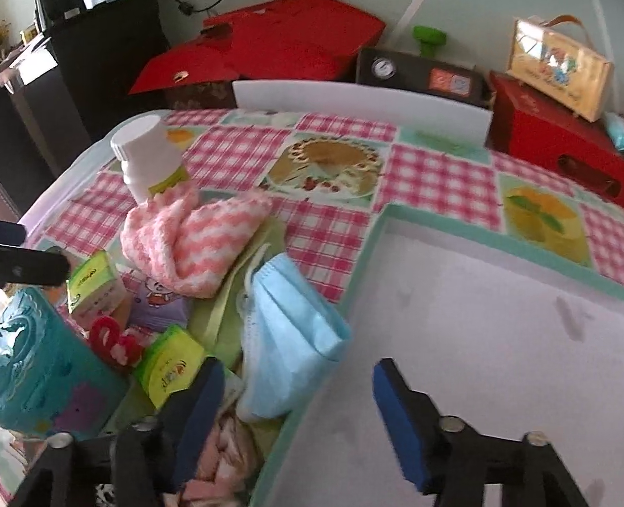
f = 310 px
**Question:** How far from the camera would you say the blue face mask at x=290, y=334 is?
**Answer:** 5.6 inches.

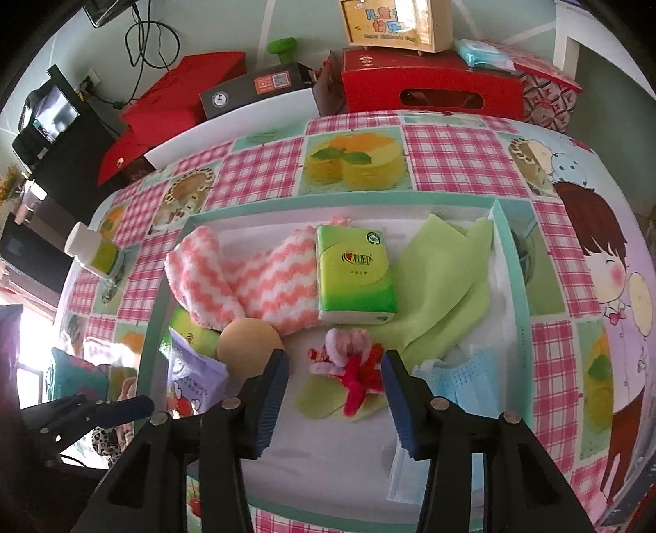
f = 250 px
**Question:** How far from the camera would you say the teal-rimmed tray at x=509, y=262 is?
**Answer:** 5.7 inches.

